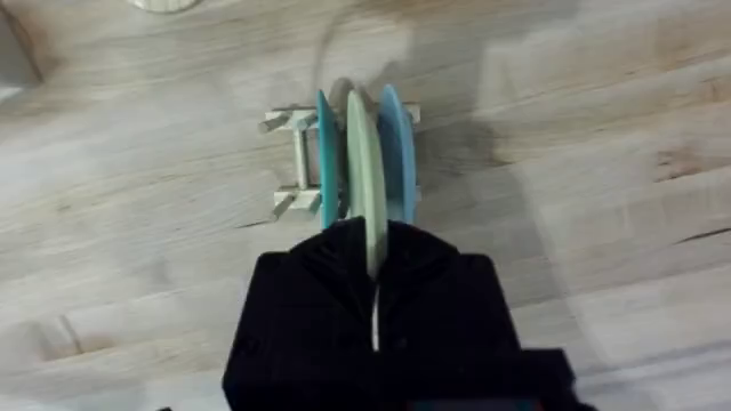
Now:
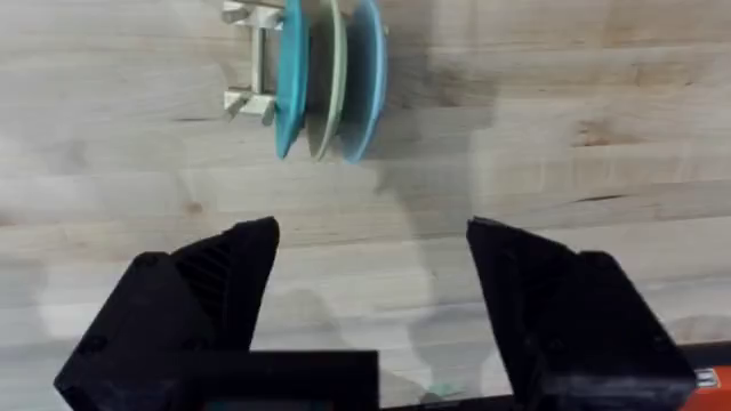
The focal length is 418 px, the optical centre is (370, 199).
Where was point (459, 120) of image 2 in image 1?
[515, 177]
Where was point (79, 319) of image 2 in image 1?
out of view
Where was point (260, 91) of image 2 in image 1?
[307, 187]
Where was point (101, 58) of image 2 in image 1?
[172, 185]
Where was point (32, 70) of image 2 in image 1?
[120, 205]
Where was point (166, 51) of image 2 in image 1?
[224, 168]
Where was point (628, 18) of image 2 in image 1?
[682, 36]
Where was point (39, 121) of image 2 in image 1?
[128, 248]
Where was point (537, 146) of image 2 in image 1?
[612, 189]
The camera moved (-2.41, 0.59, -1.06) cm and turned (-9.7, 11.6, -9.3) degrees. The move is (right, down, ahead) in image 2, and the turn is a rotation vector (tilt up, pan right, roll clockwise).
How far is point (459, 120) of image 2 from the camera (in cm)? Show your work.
Same point in image 1: (515, 177)
Lens distortion: small
With the camera's turn undone = (515, 177) rotated by (9.7, -11.6, 9.3) degrees = (434, 124)
Shift in x = 434 - 459 = -25 px
Pixels from centre = 434 - 370 = 64 px
Depth = (focal length * move right - pixels from centre * move ahead) / shift = (418 * (-2.41) - 64 * (-1.06)) / (-25) = (-1007.38 - (-67.84)) / (-25) = -939.54 / (-25) = 37.6 cm
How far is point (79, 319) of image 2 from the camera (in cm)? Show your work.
Same point in image 1: out of view, so can't triangulate
Depth by eye: about 42.8 cm
